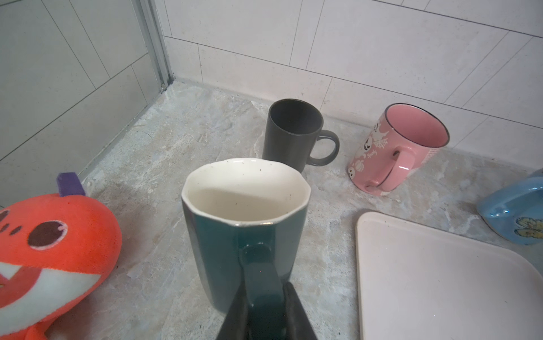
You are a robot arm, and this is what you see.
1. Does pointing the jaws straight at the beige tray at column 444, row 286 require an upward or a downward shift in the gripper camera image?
down
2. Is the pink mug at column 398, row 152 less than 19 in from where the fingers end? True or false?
True.
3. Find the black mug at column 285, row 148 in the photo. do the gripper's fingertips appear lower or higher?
Lower.
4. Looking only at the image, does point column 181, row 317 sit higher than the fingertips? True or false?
False.
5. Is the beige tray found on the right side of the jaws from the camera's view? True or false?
True.
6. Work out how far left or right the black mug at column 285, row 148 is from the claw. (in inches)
right 1.2
